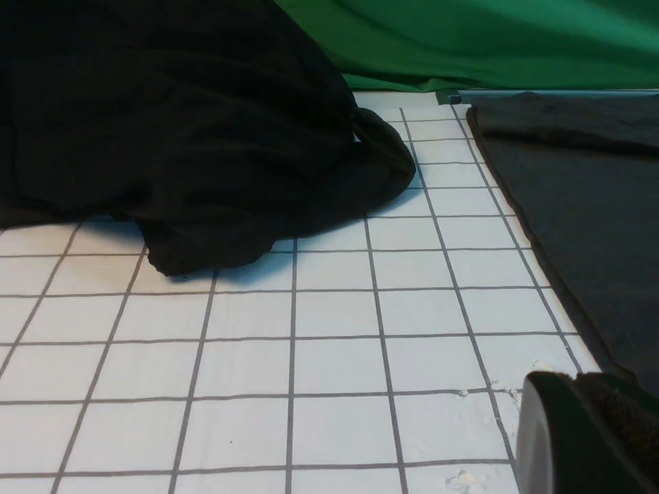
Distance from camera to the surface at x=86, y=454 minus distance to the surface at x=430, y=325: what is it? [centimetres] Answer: -6.8
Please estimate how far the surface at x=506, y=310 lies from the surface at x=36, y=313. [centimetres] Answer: 25.7
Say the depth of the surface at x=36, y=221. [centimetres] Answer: 41.0
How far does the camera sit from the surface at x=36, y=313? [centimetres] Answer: 34.0
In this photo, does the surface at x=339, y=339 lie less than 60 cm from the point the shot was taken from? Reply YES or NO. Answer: YES
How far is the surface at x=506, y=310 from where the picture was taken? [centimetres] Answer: 34.5
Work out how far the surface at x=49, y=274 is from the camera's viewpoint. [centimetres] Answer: 36.9
